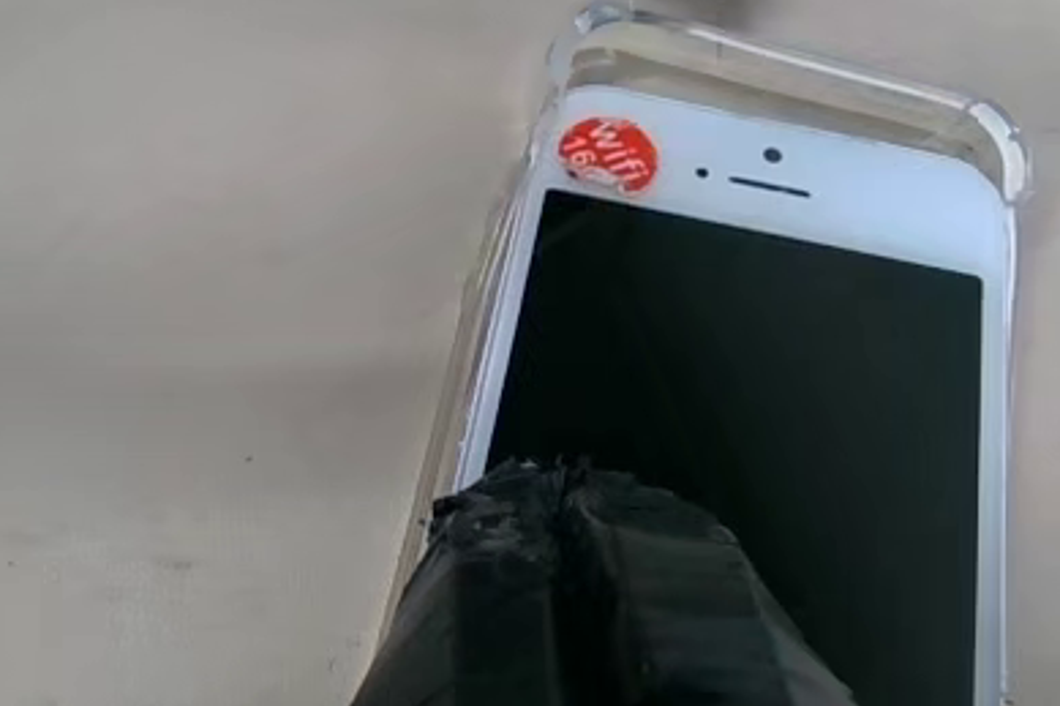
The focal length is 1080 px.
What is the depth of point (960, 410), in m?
0.114
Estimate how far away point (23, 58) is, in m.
0.128
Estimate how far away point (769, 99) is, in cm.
12.8
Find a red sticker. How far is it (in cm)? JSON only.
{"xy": [606, 148], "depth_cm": 12.0}
